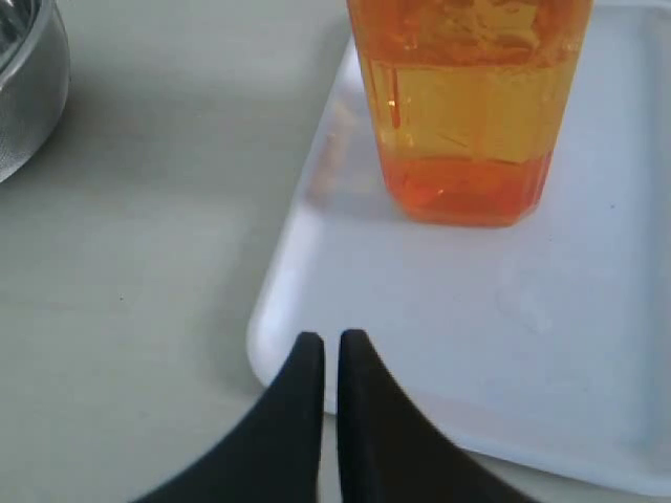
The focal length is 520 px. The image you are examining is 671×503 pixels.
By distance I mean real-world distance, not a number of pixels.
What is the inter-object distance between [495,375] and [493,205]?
0.077 metres

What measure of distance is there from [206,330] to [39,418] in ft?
0.296

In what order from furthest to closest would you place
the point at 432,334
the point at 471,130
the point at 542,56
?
1. the point at 432,334
2. the point at 471,130
3. the point at 542,56

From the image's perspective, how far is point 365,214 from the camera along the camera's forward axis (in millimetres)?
279

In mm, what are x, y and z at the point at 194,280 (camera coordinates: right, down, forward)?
(-76, 27, 280)

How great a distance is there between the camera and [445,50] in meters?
0.169

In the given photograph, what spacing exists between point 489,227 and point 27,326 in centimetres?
25.2

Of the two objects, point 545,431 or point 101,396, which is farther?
point 101,396

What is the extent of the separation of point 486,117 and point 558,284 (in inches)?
3.64

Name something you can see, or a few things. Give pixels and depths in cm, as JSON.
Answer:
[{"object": "tray", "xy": [587, 347], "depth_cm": 22.1}]

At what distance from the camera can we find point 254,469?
0.219 ft

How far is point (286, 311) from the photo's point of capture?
257mm

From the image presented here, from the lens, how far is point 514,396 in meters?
0.217

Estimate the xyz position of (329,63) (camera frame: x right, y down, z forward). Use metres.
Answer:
(-0.003, -0.112, 0.346)

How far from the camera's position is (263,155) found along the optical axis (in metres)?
0.316

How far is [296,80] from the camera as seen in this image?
0.344 metres

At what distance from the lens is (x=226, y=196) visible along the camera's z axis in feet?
1.001

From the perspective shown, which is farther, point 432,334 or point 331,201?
point 331,201
